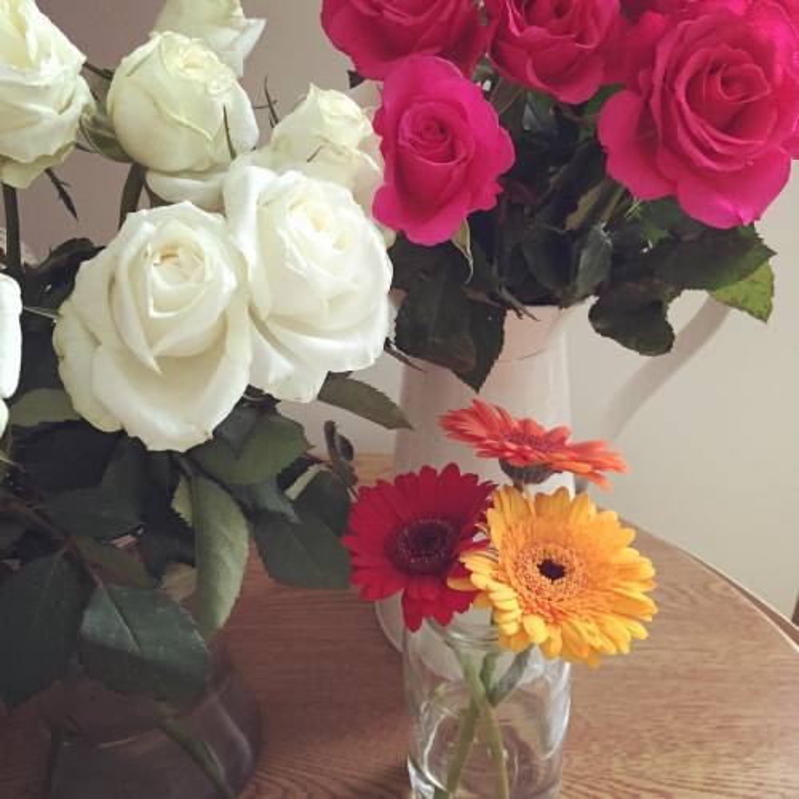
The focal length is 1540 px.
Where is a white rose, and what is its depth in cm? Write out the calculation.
Location: (159, 328)
Opposite edges: (136, 437), (184, 203)
Apparent size = √((184 - 136)² + (437 - 203)²) = 239 px
True size ≈ 8.8 cm
Depth = focal length × true size / apparent size = 1540 × 8.8 / 239 = 56.7 cm
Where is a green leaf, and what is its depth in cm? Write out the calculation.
Location: (218, 553)
Opposite edges: (214, 483), (218, 628)
Apparent size = √((218 - 214)² + (628 - 483)²) = 145 px
True size ≈ 6.1 cm
Depth = focal length × true size / apparent size = 1540 × 6.1 / 145 = 64.8 cm
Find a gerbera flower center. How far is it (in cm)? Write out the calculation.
Location: (547, 572)
Opposite edges: (508, 571), (584, 574)
Apparent size = √((584 - 508)² + (574 - 571)²) = 76 px
True size ≈ 3.0 cm
Depth = focal length × true size / apparent size = 1540 × 3.0 / 76 = 60.8 cm
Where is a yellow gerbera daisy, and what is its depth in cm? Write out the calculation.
Location: (561, 577)
Opposite edges: (486, 529), (646, 632)
Apparent size = √((646 - 486)² + (632 - 529)²) = 190 px
True size ≈ 7.6 cm
Depth = focal length × true size / apparent size = 1540 × 7.6 / 190 = 61.6 cm
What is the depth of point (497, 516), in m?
0.63
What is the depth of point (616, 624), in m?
0.60
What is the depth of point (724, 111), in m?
0.66
